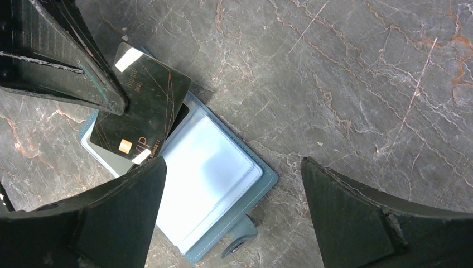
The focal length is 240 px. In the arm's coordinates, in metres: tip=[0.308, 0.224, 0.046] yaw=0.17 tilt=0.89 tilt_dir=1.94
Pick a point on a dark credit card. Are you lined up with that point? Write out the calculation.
Dark credit card: pixel (130, 134)
Where the gripper would land if lowered vertically: (241, 157)
Offset right in the image ≈ -0.084 m
Offset up in the image ≈ 0.017 m
Image right, in the arm's axes = (cos(yaw), sin(yaw)) = (cos(0.17), sin(0.17)) = (0.986, 0.169)
Image up, in the arm's axes = (-sin(yaw), cos(yaw)) = (-0.169, 0.986)
Move = offset right × image right + offset up × image up = -0.084 × (0.986, 0.169) + 0.017 × (-0.169, 0.986) = (-0.086, 0.003) m
Goal = tip + move = (0.308, 0.224) + (-0.086, 0.003) = (0.222, 0.227) m
Length of the move = √((-0.086)² + 0.003²) = 0.086 m
Lined up (within 0.02 m)? 0.086 ≥ 0.02, so no
